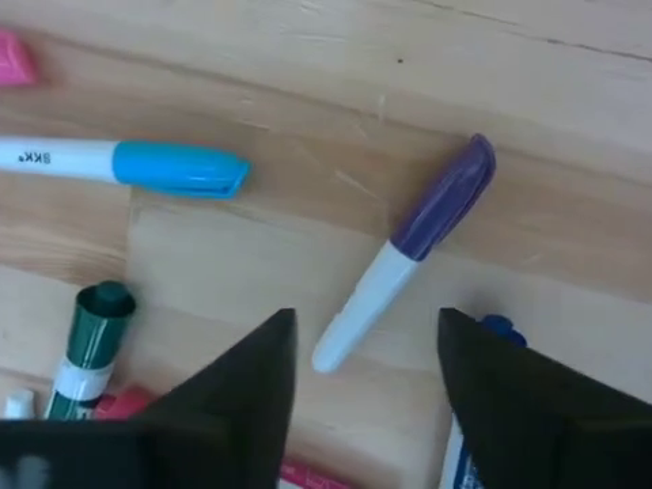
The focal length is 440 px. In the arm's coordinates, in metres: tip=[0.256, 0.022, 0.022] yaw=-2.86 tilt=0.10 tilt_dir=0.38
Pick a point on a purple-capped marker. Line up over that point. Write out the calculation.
Purple-capped marker: pixel (412, 250)
Where the gripper would land: (368, 275)
Gap right in the picture ≈ 0.012 m
Gap up in the picture ≈ 0.009 m
Picture right, in the arm's axes = (cos(yaw), sin(yaw)) = (cos(-2.86), sin(-2.86)) = (-0.961, -0.278)
Picture up, in the arm's axes = (-sin(yaw), cos(yaw)) = (0.278, -0.961)
Move = gap right × picture right + gap up × picture up = 0.012 × (-0.961, -0.278) + 0.009 × (0.278, -0.961) = (-0.009, -0.012) m
New position = tip + move = (0.256, 0.022) + (-0.009, -0.012) = (0.247, 0.010) m
Distance to move = √((-0.009)² + (-0.012)²) = 0.015 m
Lined up to begin with (within 0.02 m)? 0.015 < 0.02, so yes
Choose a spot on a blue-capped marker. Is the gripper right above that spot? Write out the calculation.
Blue-capped marker: pixel (112, 162)
Where the gripper would land: (368, 275)
Gap right in the picture ≈ -0.075 m
Gap up in the picture ≈ 0.033 m
Picture right, in the arm's axes = (cos(yaw), sin(yaw)) = (cos(-2.86), sin(-2.86)) = (-0.961, -0.278)
Picture up, in the arm's axes = (-sin(yaw), cos(yaw)) = (0.278, -0.961)
Move = gap right × picture right + gap up × picture up = -0.075 × (-0.961, -0.278) + 0.033 × (0.278, -0.961) = (0.081, -0.011) m
New position = tip + move = (0.256, 0.022) + (0.081, -0.011) = (0.337, 0.011) m
Distance to move = √(0.081² + (-0.011)²) = 0.082 m
Lined up (within 0.02 m)? 0.082 ≥ 0.02, so no
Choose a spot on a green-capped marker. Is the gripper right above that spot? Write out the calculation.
Green-capped marker: pixel (90, 345)
Where the gripper would land: (368, 275)
Gap right in the picture ≈ -0.088 m
Gap up in the picture ≈ -0.024 m
Picture right, in the arm's axes = (cos(yaw), sin(yaw)) = (cos(-2.86), sin(-2.86)) = (-0.961, -0.278)
Picture up, in the arm's axes = (-sin(yaw), cos(yaw)) = (0.278, -0.961)
Move = gap right × picture right + gap up × picture up = -0.088 × (-0.961, -0.278) + (-0.024) × (0.278, -0.961) = (0.078, 0.048) m
New position = tip + move = (0.256, 0.022) + (0.078, 0.048) = (0.334, 0.070) m
Distance to move = √(0.078² + 0.048²) = 0.092 m
Lined up (within 0.02 m)? 0.092 ≥ 0.02, so no
